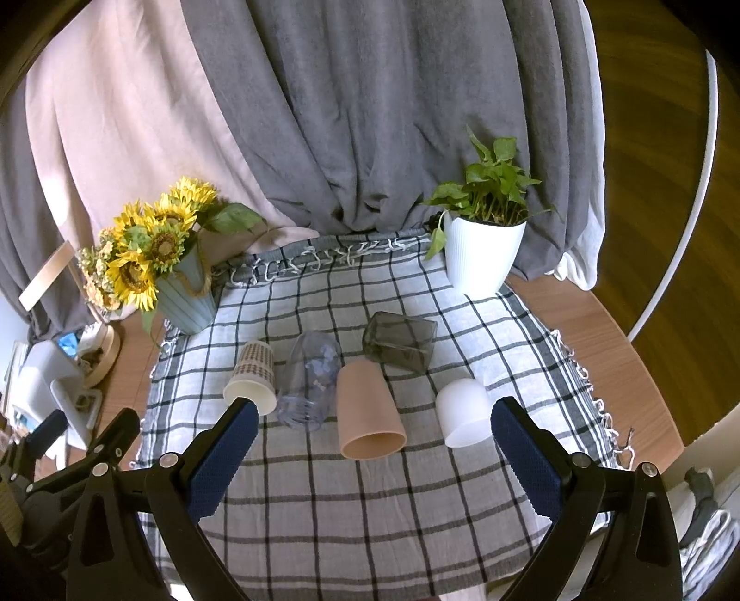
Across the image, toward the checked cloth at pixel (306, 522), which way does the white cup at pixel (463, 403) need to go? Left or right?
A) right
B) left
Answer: B
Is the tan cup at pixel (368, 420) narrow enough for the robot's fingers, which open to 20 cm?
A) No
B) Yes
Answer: B
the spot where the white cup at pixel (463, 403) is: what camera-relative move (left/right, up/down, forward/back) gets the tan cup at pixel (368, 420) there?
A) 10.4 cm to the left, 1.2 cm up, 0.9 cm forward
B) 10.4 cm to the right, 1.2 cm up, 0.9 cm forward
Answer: B
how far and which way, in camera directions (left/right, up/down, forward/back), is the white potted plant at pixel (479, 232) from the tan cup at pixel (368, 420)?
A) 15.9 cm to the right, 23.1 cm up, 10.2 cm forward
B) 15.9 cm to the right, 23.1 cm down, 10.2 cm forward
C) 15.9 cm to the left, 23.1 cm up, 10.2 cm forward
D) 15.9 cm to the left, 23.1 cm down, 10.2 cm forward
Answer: A
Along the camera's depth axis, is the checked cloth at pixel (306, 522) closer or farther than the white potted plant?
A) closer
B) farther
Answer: A
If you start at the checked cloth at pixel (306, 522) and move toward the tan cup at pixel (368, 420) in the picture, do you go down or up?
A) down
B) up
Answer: B
